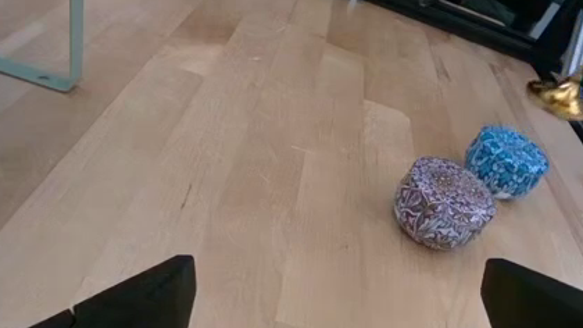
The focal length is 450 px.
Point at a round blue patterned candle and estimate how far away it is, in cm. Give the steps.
Pixel: (505, 159)
Edges: (479, 133), (532, 186)
Size in the image = √((532 - 479)² + (186 - 133)²) = 75 px
Real size ≈ 6.2 cm
Depth = focal length × real size / size in the image = 450 × 6.2 / 75 = 37.2 cm
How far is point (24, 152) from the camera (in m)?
0.259
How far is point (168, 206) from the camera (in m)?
0.264
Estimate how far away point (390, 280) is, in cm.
27.7
